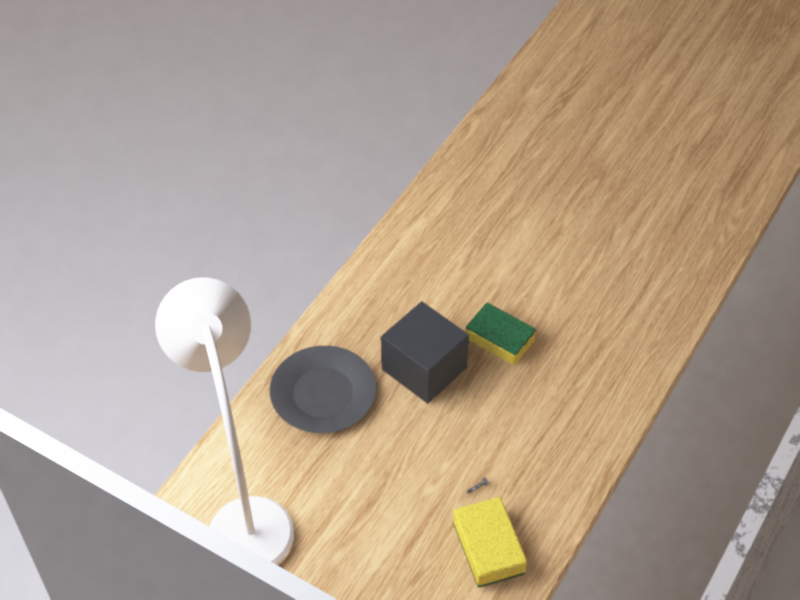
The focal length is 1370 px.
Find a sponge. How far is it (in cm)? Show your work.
Position in the image: (489, 542)
Edge pixels: (475, 503), (504, 580)
Apparent size = √((504 − 475)² + (580 − 503)²) = 82 px
Physical size ≈ 11.0 cm
Distance = focal length × physical size ÷ apparent size = 1370 × 11.0 ÷ 82 = 183.8 cm
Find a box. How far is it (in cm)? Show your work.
Position in the image: (424, 352)
Edge pixels: (392, 327), (457, 376)
Apparent size = √((457 − 392)² + (376 − 327)²) = 81 px
Physical size ≈ 12.5 cm
Distance = focal length × physical size ÷ apparent size = 1370 × 12.5 ÷ 81 = 211.4 cm
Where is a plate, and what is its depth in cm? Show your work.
Position in the image: (322, 389)
Edge pixels: (270, 389), (375, 389)
Apparent size = 375 − 270 = 105 px
Physical size ≈ 15.4 cm
Distance = focal length × physical size ÷ apparent size = 1370 × 15.4 ÷ 105 = 200.9 cm
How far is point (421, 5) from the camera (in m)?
3.883
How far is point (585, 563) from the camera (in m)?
2.795
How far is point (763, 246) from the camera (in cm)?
332.2
